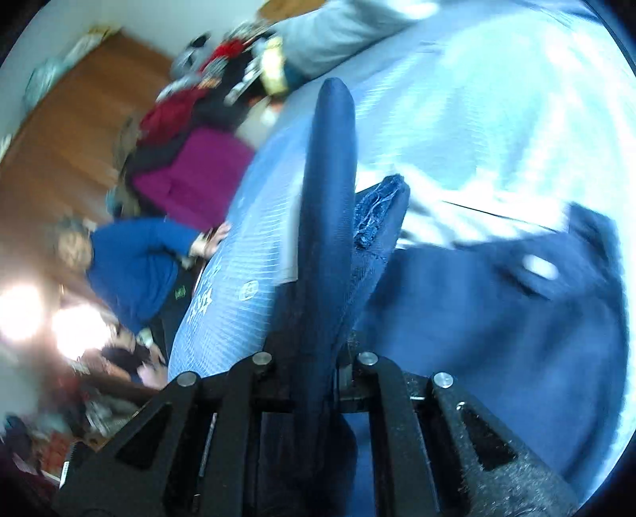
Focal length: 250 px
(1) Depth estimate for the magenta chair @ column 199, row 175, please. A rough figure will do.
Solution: 41 inches or so.
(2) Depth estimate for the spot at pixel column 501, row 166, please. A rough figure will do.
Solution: 7 inches or so.
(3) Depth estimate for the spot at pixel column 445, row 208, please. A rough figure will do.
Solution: 8 inches or so.
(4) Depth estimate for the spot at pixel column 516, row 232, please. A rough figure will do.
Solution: 5 inches or so.
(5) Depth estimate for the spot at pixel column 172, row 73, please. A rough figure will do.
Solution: 50 inches or so.
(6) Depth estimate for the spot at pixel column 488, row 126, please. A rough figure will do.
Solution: 8 inches or so.
